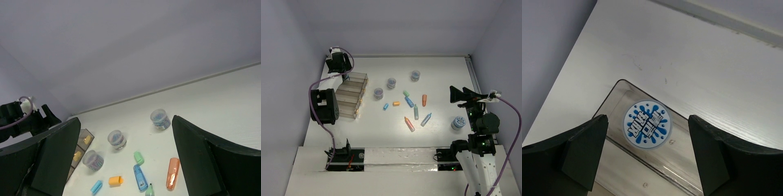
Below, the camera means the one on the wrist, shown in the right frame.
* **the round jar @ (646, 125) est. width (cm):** 6.0
